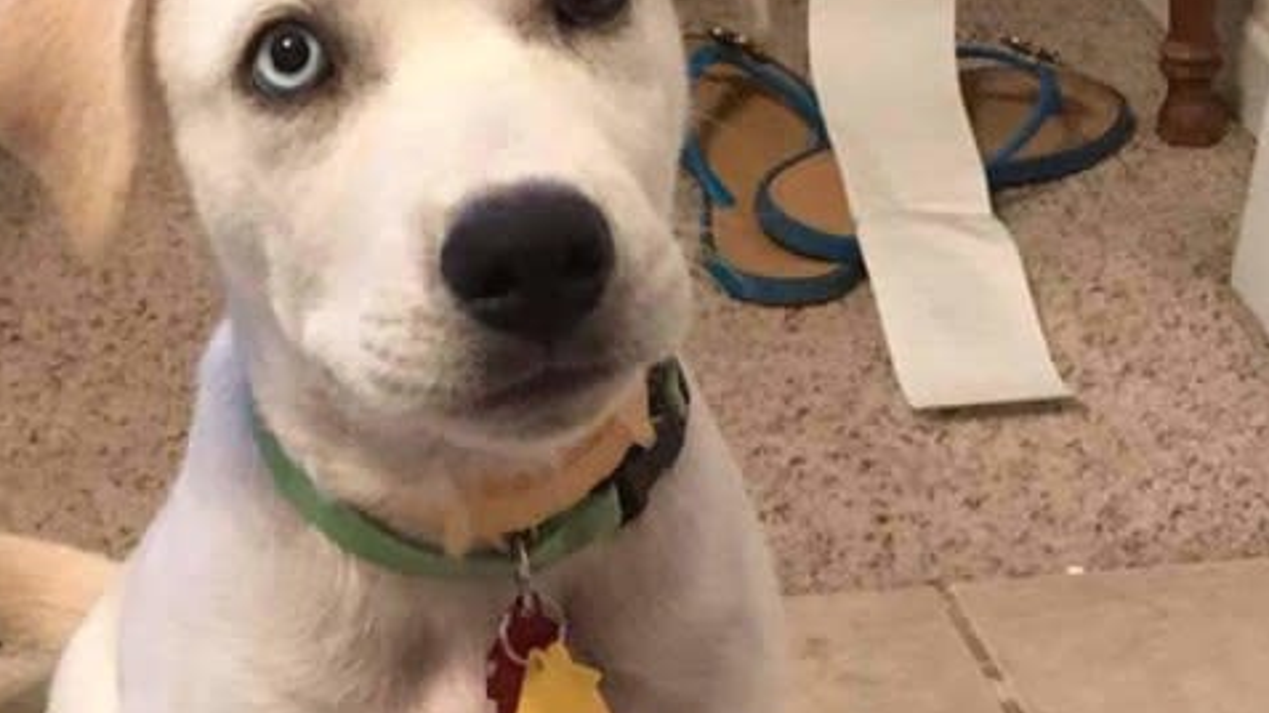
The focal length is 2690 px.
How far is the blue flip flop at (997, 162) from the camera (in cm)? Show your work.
Endpoints: (708, 47), (1134, 134)
Actual size ~ 35.2 cm
Apparent size = sqrt((1134 - 708)**2 + (134 - 47)**2) = 435 px
Depth = focal length * actual size / apparent size = 2690 * 35.2 / 435 = 217.7 cm
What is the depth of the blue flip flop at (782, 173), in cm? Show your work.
Endpoints: (720, 29), (794, 309)
Actual size ~ 23.1 cm
Apparent size = sqrt((794 - 720)**2 + (309 - 29)**2) = 290 px
Depth = focal length * actual size / apparent size = 2690 * 23.1 / 290 = 214.3 cm
